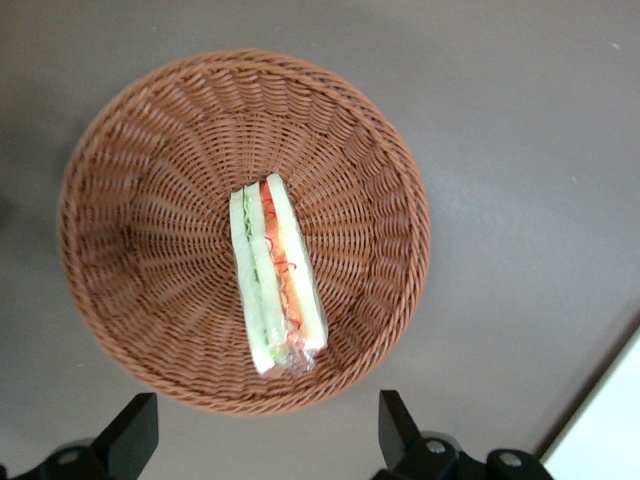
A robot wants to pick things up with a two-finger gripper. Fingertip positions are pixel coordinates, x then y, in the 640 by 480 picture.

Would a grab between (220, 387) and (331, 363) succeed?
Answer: No

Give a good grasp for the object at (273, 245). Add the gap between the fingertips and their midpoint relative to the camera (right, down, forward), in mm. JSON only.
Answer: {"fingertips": [[216, 305], [336, 268]], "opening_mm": 89, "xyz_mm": [-33, 30, 273]}

